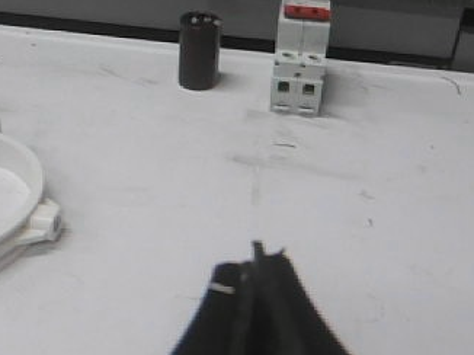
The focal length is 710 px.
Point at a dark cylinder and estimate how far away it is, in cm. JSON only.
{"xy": [199, 26], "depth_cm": 49.9}
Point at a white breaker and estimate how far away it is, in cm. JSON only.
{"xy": [297, 85], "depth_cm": 48.8}
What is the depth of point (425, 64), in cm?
58.7
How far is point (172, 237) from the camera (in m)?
0.39
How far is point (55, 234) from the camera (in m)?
0.38
